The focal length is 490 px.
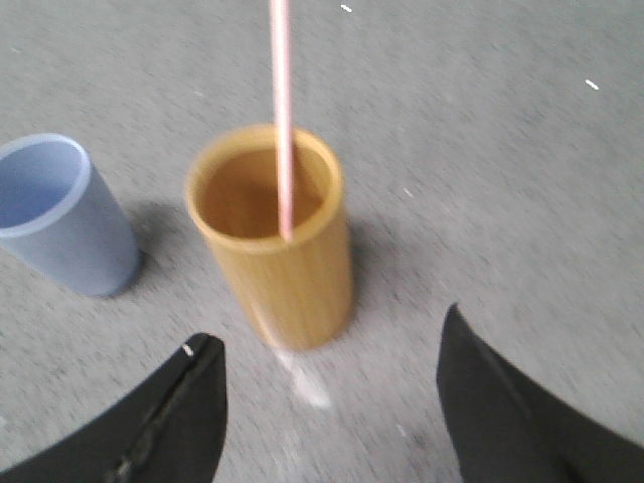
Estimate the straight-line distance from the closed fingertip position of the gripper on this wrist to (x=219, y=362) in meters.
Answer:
0.03

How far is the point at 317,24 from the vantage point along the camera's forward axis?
22.03 inches

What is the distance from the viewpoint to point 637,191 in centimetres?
38.7

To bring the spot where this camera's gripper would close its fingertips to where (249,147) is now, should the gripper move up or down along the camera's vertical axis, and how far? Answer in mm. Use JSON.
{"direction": "up", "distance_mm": 78}

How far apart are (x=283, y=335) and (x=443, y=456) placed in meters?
0.12

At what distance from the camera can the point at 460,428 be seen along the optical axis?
100mm

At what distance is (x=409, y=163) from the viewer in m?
0.43

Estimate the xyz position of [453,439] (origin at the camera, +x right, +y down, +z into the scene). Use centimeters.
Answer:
(2.8, 4.4, 10.5)

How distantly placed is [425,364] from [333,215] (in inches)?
5.54

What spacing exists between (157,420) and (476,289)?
0.31 meters

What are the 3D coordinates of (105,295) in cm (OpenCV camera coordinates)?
(-16.1, 4.9, 37.6)

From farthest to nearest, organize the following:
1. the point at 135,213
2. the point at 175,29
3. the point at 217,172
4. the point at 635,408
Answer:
1. the point at 175,29
2. the point at 135,213
3. the point at 635,408
4. the point at 217,172

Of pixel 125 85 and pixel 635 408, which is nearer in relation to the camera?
pixel 635 408

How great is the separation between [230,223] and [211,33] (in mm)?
355

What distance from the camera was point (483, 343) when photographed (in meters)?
0.10

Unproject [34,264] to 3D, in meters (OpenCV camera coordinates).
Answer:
(-0.184, 0.022, 0.323)

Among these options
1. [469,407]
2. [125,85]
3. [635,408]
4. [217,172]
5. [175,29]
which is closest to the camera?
[469,407]

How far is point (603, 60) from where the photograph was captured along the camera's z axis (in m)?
0.48

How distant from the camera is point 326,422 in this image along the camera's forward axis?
1.025ft

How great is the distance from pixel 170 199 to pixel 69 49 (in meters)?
0.29

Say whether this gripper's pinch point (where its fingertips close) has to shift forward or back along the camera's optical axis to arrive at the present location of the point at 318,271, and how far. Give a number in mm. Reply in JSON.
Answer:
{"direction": "forward", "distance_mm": 149}

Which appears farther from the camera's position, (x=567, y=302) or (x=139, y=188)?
(x=139, y=188)

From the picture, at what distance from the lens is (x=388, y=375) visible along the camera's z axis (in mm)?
325

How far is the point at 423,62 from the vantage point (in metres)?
0.50

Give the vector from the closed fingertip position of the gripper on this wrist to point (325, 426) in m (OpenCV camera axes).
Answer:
(0.001, 0.091, 0.195)
